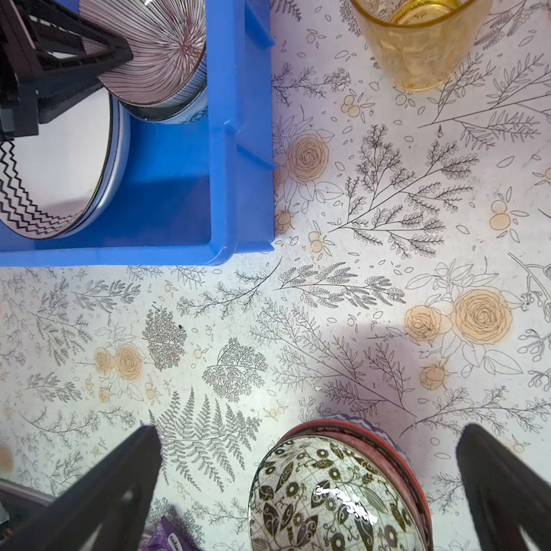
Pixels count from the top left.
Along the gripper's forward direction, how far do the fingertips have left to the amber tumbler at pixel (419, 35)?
~130 mm.

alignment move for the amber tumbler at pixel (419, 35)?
Right by 59 mm, then up by 116 mm.

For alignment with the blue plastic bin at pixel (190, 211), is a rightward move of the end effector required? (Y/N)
N.

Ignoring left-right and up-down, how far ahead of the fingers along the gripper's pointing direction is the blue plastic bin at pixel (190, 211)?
~237 mm.

